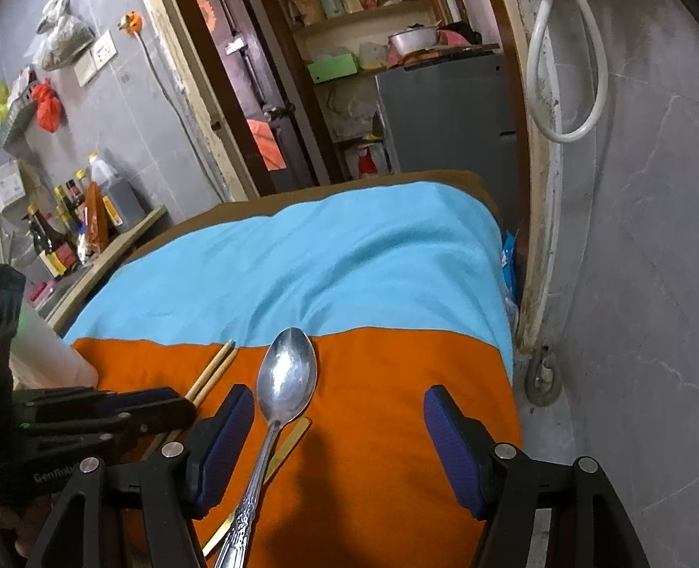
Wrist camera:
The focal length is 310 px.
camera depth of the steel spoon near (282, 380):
16cm
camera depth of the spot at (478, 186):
27cm
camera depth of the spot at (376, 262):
21cm
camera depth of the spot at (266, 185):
78cm
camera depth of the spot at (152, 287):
28cm
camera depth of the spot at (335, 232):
24cm
